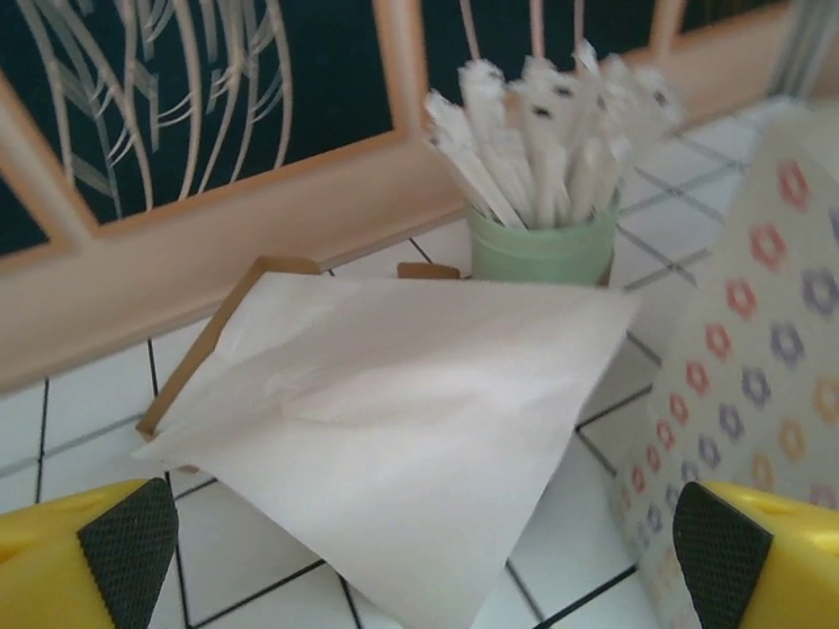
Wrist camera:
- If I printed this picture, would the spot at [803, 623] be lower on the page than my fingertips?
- yes
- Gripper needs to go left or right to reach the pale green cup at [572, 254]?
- right
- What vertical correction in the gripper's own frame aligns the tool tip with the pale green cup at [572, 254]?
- 4.0 centimeters down
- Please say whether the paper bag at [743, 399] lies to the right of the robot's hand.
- yes
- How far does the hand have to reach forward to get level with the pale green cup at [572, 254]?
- about 24.9 centimeters
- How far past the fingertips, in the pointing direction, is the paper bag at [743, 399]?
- about 8.6 centimeters
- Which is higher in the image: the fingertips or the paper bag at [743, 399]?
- the paper bag at [743, 399]
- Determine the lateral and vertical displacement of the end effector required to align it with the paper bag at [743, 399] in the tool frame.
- 11.7 centimeters right, then 3.7 centimeters down
